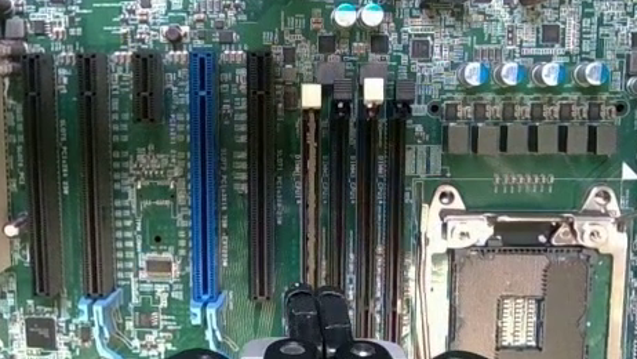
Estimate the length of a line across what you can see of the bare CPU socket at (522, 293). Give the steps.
Real span ≈ 7.3 cm
Opposite edges: (425, 293), (625, 294)
Span in the image = √((625 − 425)² + (294 − 293)²) = 200 px
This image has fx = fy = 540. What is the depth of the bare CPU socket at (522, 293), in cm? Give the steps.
Depth = focal length × real span / span in the image = 540 × 7.3 / 200 = 19.7 cm
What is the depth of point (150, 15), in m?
0.198
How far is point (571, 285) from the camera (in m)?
0.197
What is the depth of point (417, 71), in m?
0.195
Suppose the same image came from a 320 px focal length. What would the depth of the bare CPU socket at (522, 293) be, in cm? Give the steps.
Depth = focal length × real span / span in the image = 320 × 7.3 / 200 = 11.7 cm
